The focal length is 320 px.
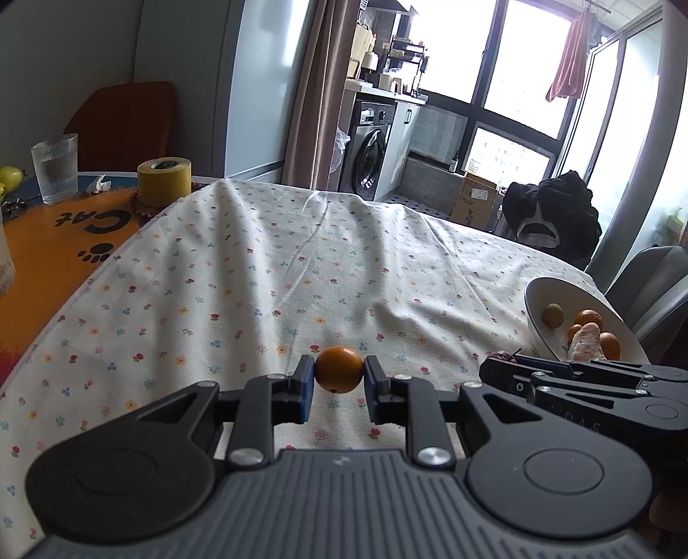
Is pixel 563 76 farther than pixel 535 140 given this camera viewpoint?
No

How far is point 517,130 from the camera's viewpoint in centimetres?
212.4

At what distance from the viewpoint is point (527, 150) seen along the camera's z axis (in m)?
2.189

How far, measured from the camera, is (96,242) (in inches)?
11.18

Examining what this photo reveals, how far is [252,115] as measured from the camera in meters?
0.848

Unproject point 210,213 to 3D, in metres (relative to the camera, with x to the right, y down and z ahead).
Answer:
(-0.158, -0.089, 0.360)

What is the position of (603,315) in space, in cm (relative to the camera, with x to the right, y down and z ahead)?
(34.0, 3.7, 30.9)

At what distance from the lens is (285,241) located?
1.140ft

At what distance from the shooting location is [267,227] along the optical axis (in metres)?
0.365

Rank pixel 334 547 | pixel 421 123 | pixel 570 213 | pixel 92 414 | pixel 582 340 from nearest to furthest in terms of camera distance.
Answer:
pixel 334 547, pixel 92 414, pixel 582 340, pixel 570 213, pixel 421 123

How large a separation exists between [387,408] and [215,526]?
6.9cm

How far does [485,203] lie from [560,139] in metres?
0.924

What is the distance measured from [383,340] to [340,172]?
1466 millimetres

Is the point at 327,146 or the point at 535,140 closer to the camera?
the point at 327,146

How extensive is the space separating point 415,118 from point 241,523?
274.3 centimetres

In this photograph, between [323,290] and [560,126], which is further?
[560,126]

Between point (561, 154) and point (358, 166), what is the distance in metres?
1.763

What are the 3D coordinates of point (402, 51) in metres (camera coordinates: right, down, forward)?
(0.516, -1.970, 2.117)

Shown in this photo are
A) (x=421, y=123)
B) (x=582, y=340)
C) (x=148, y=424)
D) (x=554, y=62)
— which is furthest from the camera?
(x=421, y=123)

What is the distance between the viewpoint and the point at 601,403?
97 millimetres

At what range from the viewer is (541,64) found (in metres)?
1.703

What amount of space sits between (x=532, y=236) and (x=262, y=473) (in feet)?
4.227

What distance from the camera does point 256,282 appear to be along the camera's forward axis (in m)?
0.265
